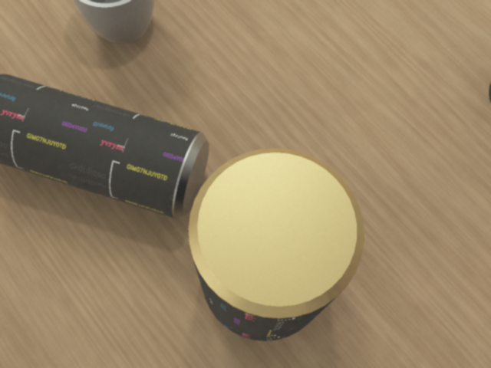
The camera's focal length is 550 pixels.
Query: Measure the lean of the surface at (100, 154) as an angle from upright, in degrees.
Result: 63°
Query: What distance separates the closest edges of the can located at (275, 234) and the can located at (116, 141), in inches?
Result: 0.8 inches
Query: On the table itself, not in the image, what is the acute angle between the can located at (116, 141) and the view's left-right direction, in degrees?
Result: 18°
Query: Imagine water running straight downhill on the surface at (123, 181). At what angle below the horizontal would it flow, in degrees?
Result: 50°
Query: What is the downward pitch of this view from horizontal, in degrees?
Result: 69°
